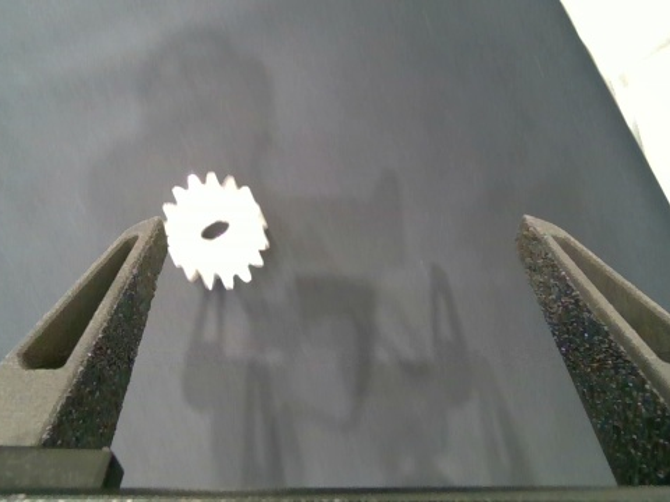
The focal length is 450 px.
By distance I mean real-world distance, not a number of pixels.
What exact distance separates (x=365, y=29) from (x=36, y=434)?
226 millimetres

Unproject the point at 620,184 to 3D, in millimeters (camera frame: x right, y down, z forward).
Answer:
(143, -34, 240)

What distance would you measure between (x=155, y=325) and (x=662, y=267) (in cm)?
24.9

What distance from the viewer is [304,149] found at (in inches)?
8.65

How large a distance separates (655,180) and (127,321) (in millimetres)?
259

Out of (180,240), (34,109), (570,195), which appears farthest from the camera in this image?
(570,195)

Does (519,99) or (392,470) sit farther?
(519,99)

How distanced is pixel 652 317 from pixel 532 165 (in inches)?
6.15

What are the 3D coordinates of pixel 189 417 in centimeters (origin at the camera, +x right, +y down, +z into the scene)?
(-6.6, 7.6, 20.0)

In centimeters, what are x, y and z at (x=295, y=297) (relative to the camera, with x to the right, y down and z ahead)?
(-1.9, 2.2, 21.2)

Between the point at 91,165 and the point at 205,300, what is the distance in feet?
0.28

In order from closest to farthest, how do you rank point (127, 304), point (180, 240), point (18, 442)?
1. point (18, 442)
2. point (127, 304)
3. point (180, 240)

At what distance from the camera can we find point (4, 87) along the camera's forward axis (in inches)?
8.01

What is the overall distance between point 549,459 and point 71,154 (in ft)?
0.88

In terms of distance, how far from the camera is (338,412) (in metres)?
0.21

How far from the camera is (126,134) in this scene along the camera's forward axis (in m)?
0.21

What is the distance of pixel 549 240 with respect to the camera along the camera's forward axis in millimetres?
115

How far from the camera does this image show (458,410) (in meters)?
0.22

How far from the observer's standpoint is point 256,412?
20.5 centimetres

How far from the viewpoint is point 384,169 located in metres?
0.22

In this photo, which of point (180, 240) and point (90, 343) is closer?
point (90, 343)

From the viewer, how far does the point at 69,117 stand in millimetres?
206

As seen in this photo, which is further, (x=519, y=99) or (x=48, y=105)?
(x=519, y=99)
